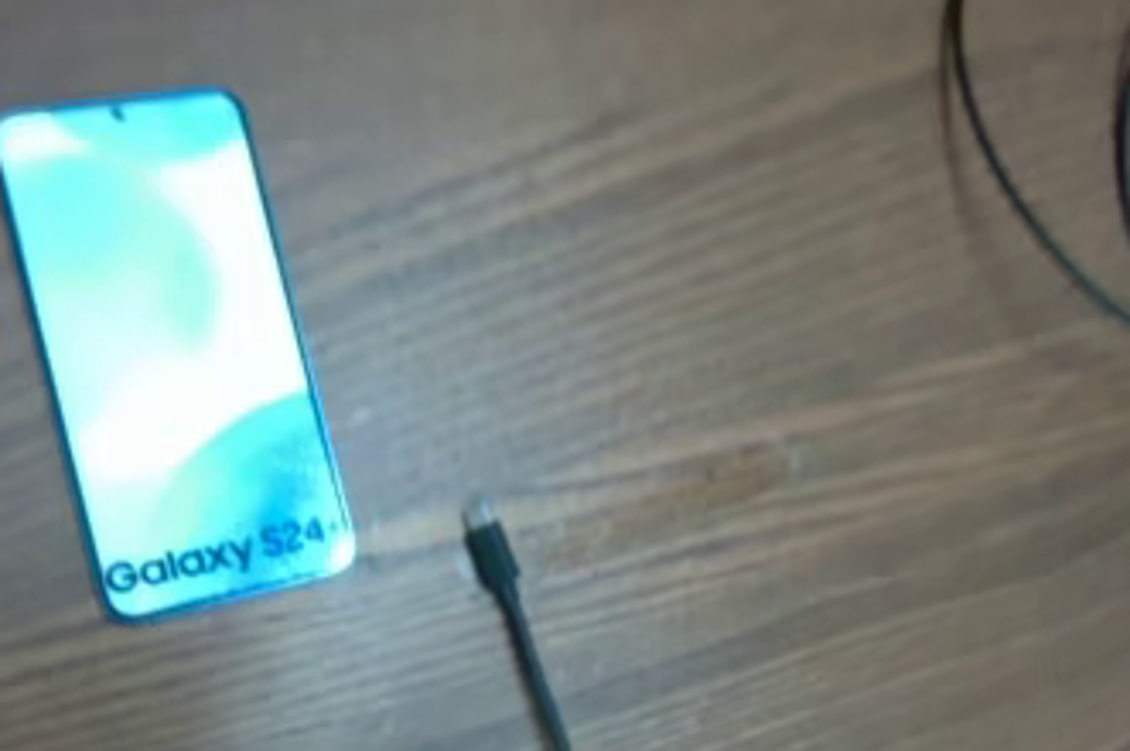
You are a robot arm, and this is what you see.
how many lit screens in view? Just one.
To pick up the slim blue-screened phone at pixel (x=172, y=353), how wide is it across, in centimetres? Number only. 7.4
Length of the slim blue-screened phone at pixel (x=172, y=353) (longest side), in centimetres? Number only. 15.5
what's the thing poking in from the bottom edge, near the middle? It's the plug end of a dark cable with a metal tip.
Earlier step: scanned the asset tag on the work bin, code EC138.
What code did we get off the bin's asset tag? The bin's asset tag code was EC138.
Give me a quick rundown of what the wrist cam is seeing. A phone with a bright blue and white screen reading Galaxy S24 lies on a brown wood-grain surface. A dark cable with a metal-tipped plug comes in from the bottom edge, and more dark cable curves in at the upper right. The picture is fairly blurry.
